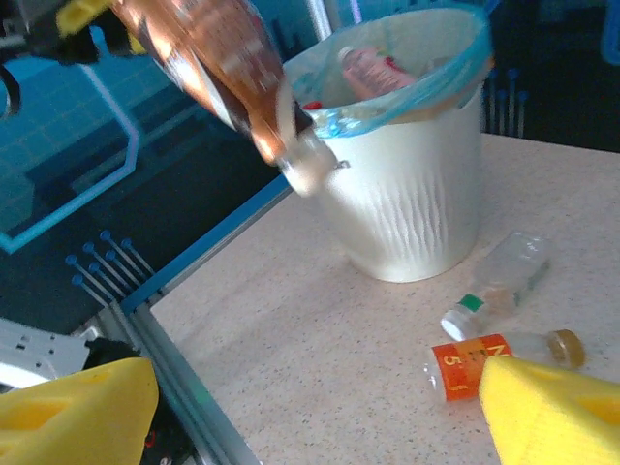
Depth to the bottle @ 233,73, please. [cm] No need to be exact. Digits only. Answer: 19
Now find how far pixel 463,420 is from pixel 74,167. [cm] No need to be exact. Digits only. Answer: 70
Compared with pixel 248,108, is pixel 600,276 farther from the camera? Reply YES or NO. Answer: YES.
